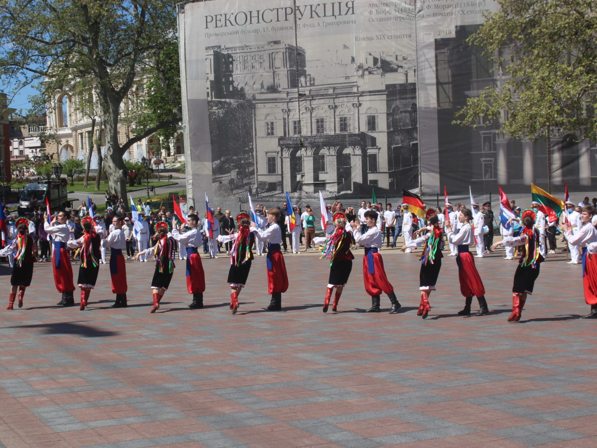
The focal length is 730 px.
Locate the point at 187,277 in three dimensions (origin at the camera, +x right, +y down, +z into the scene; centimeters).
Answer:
(-199, 97, 1314)

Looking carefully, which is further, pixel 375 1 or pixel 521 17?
pixel 375 1

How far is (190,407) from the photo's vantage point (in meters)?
6.66

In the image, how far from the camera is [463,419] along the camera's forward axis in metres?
6.14

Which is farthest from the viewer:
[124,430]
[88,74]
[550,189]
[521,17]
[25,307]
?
[88,74]

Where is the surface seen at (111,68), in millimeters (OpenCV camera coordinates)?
(-9314, -7767, 36478)

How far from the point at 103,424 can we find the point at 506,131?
22345 millimetres

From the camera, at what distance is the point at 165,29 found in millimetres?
35026

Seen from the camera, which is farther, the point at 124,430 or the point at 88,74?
the point at 88,74

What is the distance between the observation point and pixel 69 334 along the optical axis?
34.8 ft

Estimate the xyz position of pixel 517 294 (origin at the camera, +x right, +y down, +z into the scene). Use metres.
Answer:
(3.27, 1.05, 10.98)

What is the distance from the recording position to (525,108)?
24.3 metres

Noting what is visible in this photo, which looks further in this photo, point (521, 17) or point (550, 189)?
point (550, 189)

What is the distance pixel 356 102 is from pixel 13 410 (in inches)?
1088

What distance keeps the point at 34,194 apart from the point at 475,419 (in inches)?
1670

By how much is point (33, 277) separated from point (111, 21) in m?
16.8

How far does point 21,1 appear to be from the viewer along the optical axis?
33516 millimetres

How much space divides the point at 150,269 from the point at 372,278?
36.8ft

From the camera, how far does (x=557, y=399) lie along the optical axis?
6.68 metres

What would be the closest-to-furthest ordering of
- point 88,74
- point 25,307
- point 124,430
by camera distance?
point 124,430
point 25,307
point 88,74

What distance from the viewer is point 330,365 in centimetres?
830

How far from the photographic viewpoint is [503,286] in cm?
1570

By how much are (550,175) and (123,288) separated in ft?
71.2
